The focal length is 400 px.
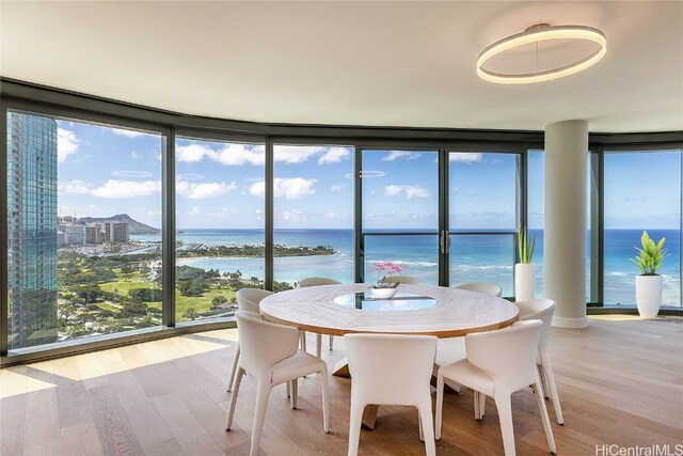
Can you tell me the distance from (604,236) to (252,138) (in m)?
5.32

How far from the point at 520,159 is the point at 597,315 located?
100 inches

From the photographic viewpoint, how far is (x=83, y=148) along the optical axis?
4195 mm

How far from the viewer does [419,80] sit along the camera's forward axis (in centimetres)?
354

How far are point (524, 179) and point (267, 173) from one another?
147 inches

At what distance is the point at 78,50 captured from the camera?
293 cm

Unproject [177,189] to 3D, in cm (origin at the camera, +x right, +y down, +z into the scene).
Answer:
(-199, -47, 481)

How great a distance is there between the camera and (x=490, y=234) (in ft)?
19.1

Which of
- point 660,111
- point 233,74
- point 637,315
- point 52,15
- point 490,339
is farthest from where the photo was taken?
point 637,315

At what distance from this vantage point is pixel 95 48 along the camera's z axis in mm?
2879

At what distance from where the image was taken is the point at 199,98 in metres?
4.04

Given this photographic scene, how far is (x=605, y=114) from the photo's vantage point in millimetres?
4742

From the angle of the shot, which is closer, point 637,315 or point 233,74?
point 233,74

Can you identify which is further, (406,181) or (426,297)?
(406,181)

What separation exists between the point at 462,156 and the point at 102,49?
14.9ft

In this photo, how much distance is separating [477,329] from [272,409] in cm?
157

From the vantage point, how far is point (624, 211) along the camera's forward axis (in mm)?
6082

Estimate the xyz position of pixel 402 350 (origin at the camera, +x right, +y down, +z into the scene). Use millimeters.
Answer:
(297, 594, 1915)

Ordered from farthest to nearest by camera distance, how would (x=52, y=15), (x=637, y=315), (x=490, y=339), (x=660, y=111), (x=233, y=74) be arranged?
(x=637, y=315) → (x=660, y=111) → (x=233, y=74) → (x=52, y=15) → (x=490, y=339)

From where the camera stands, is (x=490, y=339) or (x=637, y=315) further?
(x=637, y=315)

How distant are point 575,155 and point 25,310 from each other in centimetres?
637

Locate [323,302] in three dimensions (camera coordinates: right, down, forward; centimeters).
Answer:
(-13, 54, 288)

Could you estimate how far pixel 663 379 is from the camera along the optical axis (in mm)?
3312
